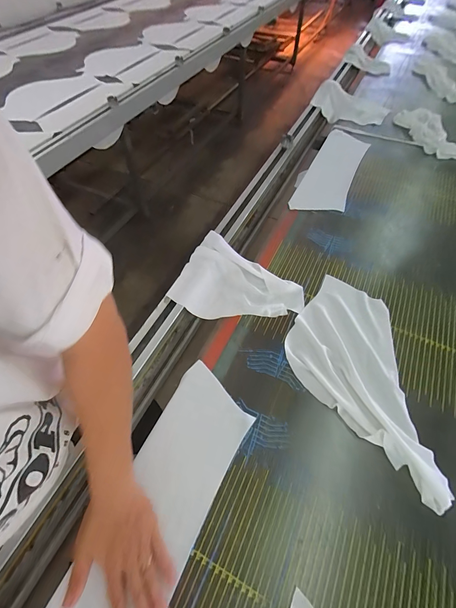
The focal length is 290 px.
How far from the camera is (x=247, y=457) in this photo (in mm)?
471

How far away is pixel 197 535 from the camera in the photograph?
415 mm

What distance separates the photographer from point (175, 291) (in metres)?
0.616

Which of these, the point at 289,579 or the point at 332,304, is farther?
the point at 332,304

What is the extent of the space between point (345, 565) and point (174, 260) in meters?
1.670

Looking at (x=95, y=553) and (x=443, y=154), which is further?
(x=443, y=154)

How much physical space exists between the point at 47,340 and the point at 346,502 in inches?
18.72

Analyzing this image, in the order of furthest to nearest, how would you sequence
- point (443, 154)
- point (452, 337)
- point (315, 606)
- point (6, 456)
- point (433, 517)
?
1. point (443, 154)
2. point (452, 337)
3. point (433, 517)
4. point (315, 606)
5. point (6, 456)

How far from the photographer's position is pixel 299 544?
411mm

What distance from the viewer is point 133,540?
37.2cm

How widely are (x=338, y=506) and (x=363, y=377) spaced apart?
0.218 m

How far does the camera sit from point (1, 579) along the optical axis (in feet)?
1.247

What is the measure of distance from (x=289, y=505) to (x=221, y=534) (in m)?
0.108

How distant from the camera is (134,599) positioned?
1.202 feet

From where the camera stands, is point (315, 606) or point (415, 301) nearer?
point (315, 606)

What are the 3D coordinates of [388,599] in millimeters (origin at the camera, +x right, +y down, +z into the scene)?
(212, 391, 385)

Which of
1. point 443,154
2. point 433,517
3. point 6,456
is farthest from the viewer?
point 443,154

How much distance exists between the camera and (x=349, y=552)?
0.410m

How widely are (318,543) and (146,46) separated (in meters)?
2.505

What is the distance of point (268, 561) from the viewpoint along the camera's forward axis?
0.400 m

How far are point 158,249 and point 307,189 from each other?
3.254 ft

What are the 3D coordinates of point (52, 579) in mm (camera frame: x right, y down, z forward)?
(-296, 462, 474)

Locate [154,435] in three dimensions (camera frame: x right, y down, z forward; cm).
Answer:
(-13.2, 23.4, 50.7)
